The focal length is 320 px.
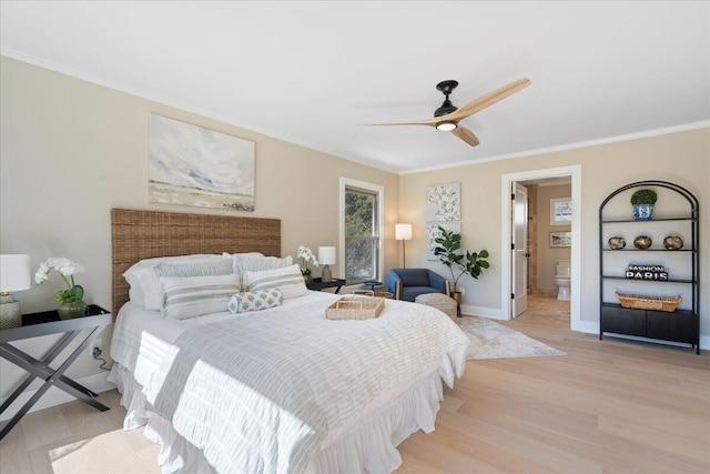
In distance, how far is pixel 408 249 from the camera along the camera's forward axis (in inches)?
236

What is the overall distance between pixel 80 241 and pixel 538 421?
3.62 metres

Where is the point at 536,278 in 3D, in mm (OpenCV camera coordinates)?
(4111, 930, 7285)

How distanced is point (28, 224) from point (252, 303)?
1661mm

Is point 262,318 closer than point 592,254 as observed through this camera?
Yes

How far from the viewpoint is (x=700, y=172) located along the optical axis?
3.63 m

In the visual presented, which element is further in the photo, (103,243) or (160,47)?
(103,243)

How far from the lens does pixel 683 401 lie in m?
2.46

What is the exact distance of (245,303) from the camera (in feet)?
7.89

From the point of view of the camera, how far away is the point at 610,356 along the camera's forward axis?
3.39m

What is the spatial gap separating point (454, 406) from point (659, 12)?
2785 millimetres

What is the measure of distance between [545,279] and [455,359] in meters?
5.86

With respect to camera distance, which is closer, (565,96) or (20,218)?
(20,218)

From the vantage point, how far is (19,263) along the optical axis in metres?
1.87

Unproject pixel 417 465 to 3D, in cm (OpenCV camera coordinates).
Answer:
(34, 126, 177)

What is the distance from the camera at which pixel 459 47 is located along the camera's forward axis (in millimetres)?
2133

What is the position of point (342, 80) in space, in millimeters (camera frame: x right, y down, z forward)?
(-103, -1260, 2590)

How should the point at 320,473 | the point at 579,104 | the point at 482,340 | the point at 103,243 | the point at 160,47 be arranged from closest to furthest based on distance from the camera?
the point at 320,473
the point at 160,47
the point at 103,243
the point at 579,104
the point at 482,340

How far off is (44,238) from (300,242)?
2388 millimetres

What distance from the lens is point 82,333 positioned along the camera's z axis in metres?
2.55

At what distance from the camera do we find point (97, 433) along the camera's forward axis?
2.05 m

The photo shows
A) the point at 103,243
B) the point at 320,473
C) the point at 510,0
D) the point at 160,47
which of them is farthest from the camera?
the point at 103,243

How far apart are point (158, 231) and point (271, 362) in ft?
6.76
